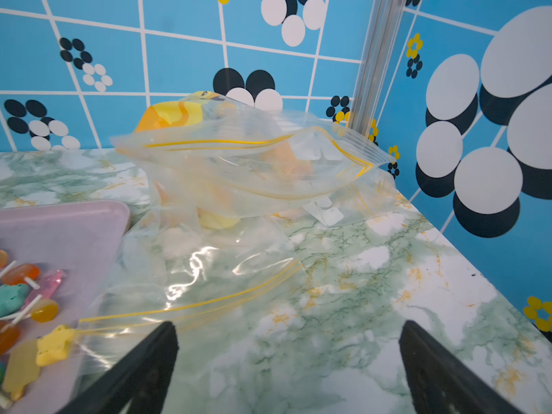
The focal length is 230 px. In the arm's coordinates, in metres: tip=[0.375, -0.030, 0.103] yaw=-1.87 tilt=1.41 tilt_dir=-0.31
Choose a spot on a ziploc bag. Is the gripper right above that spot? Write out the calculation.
Ziploc bag: pixel (203, 279)
Spot straight below the gripper: (271, 410)
Gap right in the image ≈ -0.066 m
Gap up in the image ≈ 0.085 m
Image right, in the arm's axes = (cos(yaw), sin(yaw)) = (cos(-1.87), sin(-1.87)) = (-0.295, -0.956)
Image up, in the arm's axes = (-sin(yaw), cos(yaw)) = (0.956, -0.295)
Move = gap right × image right + gap up × image up = -0.066 × (-0.295, -0.956) + 0.085 × (0.956, -0.295) = (0.101, 0.038) m
Target = tip + move = (0.375, -0.030) + (0.101, 0.038) = (0.476, 0.008) m
Distance to move = √(0.101² + 0.038²) = 0.108 m
Lined up (within 0.02 m)? 0.108 ≥ 0.02, so no
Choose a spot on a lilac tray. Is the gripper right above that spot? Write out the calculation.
Lilac tray: pixel (67, 237)
Spot straight below the gripper: (271, 410)
Gap right in the image ≈ -0.212 m
Gap up in the image ≈ 0.121 m
Image right, in the arm's axes = (cos(yaw), sin(yaw)) = (cos(-1.87), sin(-1.87)) = (-0.295, -0.956)
Image up, in the arm's axes = (-sin(yaw), cos(yaw)) = (0.956, -0.295)
Move = gap right × image right + gap up × image up = -0.212 × (-0.295, -0.956) + 0.121 × (0.956, -0.295) = (0.178, 0.167) m
Target = tip + move = (0.375, -0.030) + (0.178, 0.167) = (0.553, 0.137) m
Distance to move = √(0.178² + 0.167²) = 0.244 m
Lined up (within 0.02 m)? 0.244 ≥ 0.02, so no
